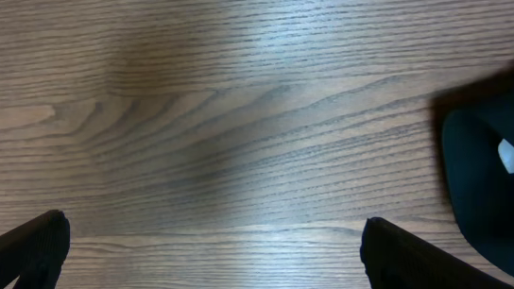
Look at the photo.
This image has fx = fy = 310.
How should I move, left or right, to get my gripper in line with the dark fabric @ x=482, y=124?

Should be right.

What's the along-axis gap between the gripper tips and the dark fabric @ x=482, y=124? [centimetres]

Still 13.0cm.

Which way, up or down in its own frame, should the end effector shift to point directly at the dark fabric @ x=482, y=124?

Move down.

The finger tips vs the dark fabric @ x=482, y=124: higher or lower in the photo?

The finger tips are lower in the photo.

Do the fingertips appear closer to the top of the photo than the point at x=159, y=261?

Yes.

